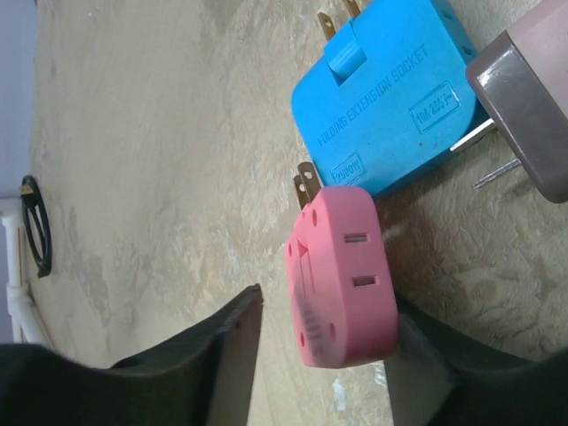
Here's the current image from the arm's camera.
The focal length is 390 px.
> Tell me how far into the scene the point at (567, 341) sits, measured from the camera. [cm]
10.3
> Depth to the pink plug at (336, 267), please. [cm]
10.8
